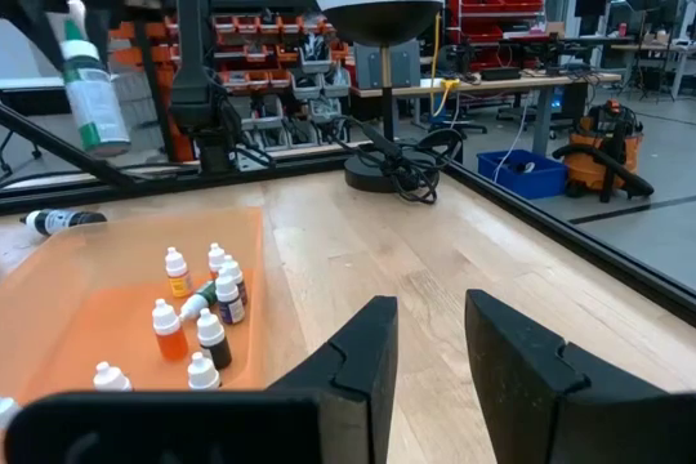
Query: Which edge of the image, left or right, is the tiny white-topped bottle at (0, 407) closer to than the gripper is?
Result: left
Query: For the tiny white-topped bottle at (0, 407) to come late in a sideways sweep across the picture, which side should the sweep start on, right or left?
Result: right
